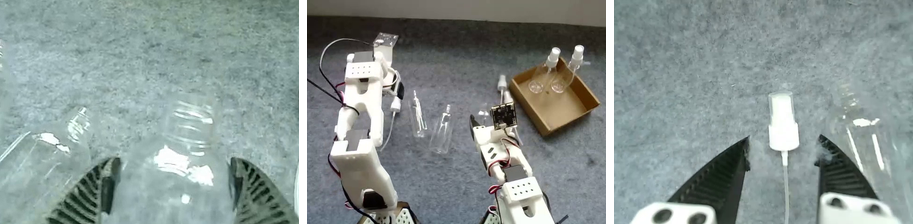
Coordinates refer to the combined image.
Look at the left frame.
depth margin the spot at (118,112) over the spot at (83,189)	0.126 m
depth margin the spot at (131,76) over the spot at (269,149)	0.042 m
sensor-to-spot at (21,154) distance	0.220 m
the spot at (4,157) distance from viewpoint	0.219 m
